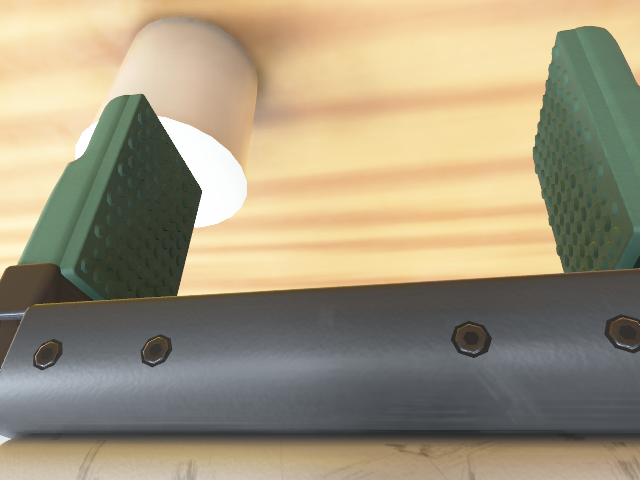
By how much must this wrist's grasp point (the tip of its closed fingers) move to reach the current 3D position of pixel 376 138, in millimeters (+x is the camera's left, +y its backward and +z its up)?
(-29, -187, 35)

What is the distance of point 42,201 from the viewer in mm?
384

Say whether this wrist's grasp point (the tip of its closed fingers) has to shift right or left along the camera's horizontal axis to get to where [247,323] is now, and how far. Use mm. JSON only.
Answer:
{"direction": "left", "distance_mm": 17}

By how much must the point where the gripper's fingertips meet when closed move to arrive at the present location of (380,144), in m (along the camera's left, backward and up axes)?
(-0.032, -0.191, 0.032)

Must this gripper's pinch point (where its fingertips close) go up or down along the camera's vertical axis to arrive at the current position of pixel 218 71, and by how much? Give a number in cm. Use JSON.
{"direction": "up", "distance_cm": 5.2}

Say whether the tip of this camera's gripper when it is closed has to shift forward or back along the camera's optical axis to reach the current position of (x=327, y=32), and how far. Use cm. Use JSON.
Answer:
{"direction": "forward", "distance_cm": 12.7}

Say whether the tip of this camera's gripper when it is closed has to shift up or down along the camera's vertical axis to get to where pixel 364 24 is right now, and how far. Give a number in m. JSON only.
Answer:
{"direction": "up", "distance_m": 0.080}

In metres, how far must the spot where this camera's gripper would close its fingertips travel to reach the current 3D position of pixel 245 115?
0.13

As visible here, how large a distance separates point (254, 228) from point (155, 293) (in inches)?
11.13

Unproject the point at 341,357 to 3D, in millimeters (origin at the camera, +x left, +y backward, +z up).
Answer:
(-3, -64, -15)

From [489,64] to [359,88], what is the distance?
2.80 inches

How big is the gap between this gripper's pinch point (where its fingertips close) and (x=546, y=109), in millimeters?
48

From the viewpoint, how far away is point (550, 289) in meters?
0.06

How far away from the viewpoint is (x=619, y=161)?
0.08 metres

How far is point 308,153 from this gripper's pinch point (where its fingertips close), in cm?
20.3

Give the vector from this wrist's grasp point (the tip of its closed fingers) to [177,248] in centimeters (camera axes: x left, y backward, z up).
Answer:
(4.5, -0.5, -3.2)

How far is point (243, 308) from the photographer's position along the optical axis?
71mm

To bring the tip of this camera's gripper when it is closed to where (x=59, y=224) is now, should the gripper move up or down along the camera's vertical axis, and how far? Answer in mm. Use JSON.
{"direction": "down", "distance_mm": 27}

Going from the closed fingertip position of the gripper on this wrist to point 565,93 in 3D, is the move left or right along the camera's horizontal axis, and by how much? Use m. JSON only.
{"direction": "right", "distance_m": 0.042}
